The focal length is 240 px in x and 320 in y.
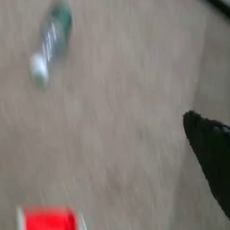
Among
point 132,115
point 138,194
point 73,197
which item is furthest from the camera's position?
point 132,115

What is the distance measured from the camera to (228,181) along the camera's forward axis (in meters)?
0.10

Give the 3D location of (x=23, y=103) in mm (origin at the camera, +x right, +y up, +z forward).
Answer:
(-164, 16, 401)

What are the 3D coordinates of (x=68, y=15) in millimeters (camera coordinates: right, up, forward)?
(-101, 160, 499)

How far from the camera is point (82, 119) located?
0.45 metres

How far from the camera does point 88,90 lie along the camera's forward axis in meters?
0.50

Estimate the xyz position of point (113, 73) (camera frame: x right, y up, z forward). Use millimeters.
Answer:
(-5, 75, 577)

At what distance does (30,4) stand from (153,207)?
0.45m

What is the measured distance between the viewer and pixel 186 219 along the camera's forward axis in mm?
452

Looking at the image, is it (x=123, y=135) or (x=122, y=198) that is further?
(x=123, y=135)

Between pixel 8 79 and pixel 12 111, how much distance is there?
0.194 feet

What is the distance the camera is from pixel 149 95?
1.974ft

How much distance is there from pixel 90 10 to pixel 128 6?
0.596ft

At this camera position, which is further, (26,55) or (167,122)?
(167,122)

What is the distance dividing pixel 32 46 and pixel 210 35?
2.519 ft

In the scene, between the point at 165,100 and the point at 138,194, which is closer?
the point at 138,194

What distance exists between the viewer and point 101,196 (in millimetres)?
387

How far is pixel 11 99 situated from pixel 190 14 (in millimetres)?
864

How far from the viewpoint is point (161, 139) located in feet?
1.77

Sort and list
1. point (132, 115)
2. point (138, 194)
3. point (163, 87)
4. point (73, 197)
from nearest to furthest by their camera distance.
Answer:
point (73, 197) < point (138, 194) < point (132, 115) < point (163, 87)

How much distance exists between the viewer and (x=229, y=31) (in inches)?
45.11

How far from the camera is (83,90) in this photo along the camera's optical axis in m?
0.50
